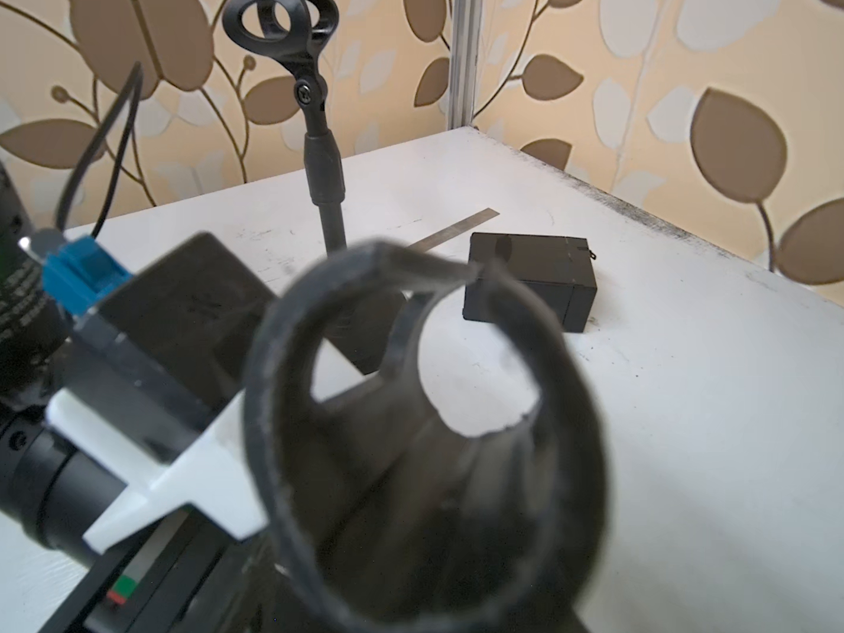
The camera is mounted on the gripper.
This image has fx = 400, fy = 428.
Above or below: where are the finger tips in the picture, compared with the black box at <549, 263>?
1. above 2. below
2
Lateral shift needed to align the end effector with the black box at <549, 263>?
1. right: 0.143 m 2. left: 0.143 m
1
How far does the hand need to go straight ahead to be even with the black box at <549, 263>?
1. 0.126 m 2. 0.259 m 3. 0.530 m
2
